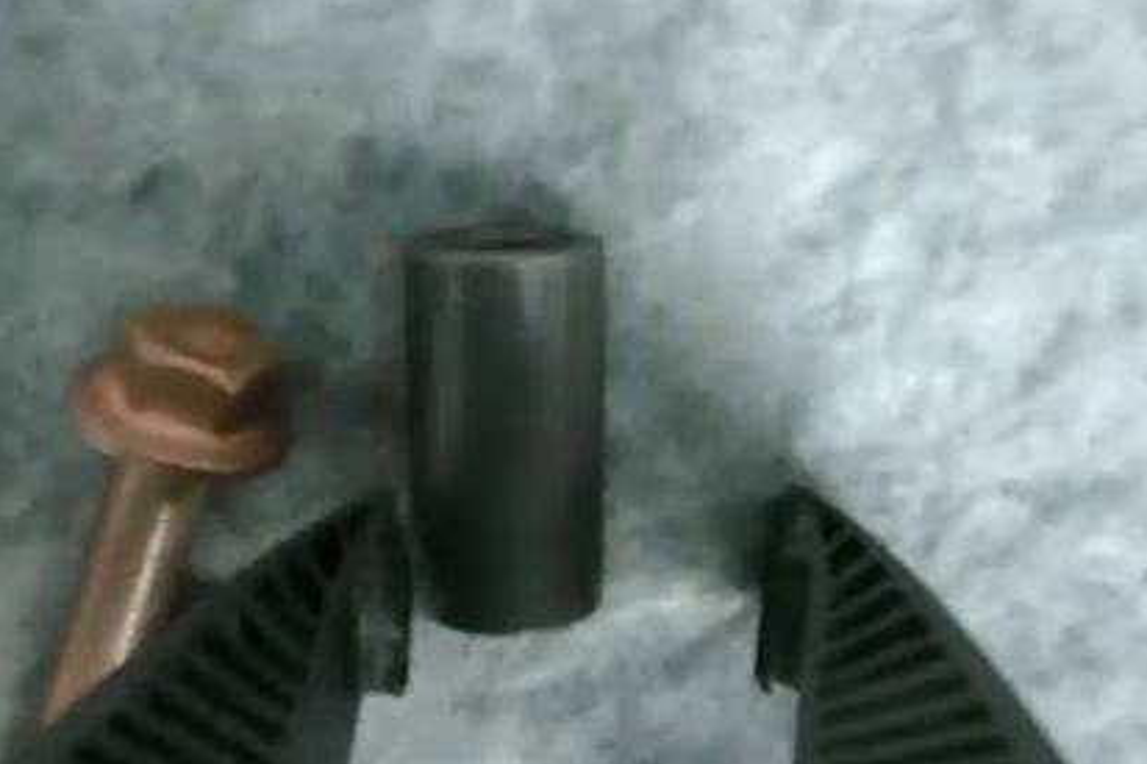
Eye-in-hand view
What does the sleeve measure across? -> about 1.9 cm
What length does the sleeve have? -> about 4.0 cm
